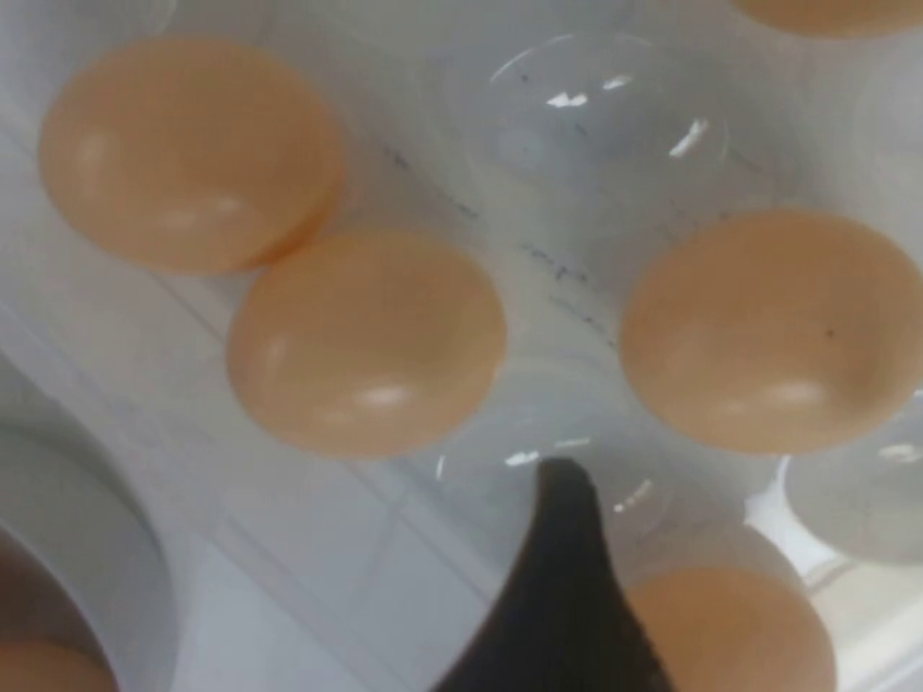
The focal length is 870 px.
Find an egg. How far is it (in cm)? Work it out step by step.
Location: (729, 635)
Endpoints: (643, 627), (824, 627)
Size in pixels = 824 - 643 = 181 px
Actual size ≈ 3.8 cm
Depth = focal length * actual size / size in pixels = 870 * 3.8 / 181 = 18.3 cm
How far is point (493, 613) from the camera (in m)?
0.08
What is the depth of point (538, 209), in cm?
18.4
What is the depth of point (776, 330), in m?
0.15
